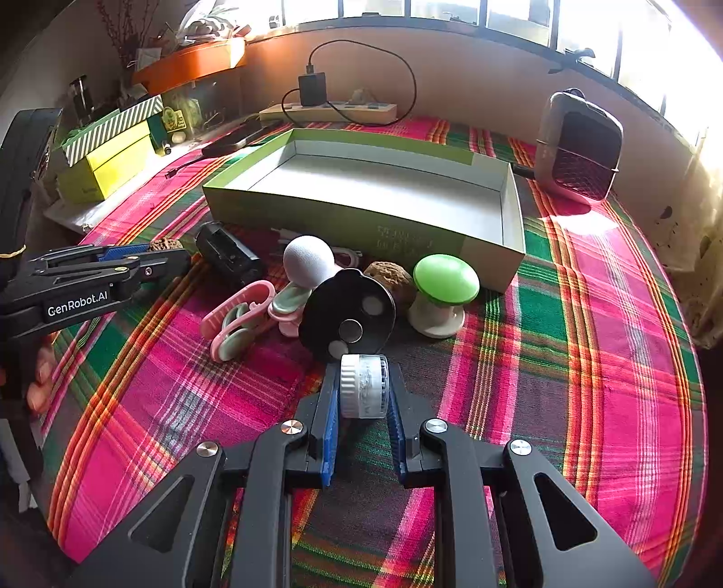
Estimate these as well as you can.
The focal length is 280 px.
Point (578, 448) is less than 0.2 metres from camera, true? Yes
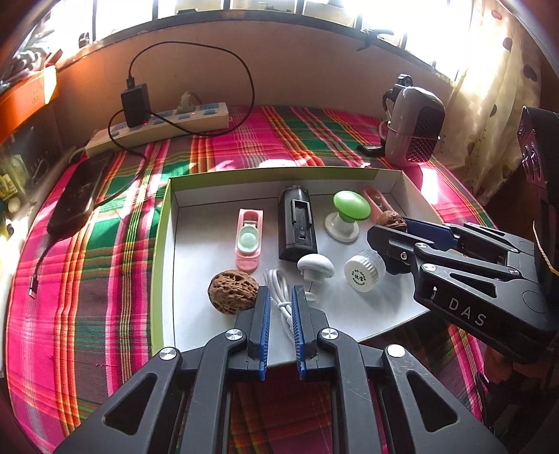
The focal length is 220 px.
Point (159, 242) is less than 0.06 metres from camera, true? No
